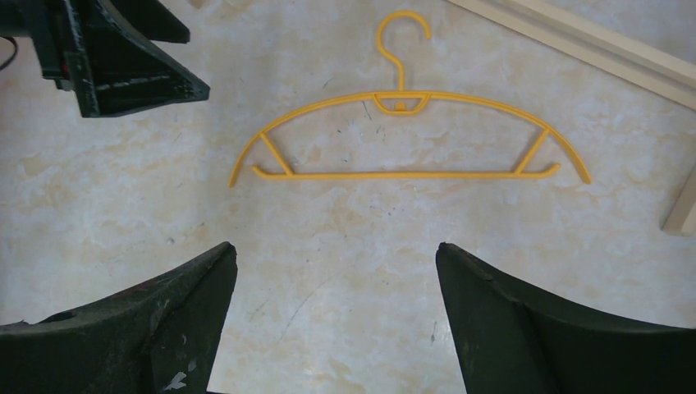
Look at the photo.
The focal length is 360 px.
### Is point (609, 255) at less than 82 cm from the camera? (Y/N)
Y

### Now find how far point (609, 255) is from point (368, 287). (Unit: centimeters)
about 25.9 cm

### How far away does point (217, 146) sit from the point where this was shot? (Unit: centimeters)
about 41.5 cm

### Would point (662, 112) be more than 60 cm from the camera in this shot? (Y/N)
N

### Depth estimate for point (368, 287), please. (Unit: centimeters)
about 39.1 cm

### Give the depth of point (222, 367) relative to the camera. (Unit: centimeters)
about 39.8 cm

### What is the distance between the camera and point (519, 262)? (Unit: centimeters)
about 38.0 cm

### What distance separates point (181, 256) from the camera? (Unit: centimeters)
about 41.0 cm

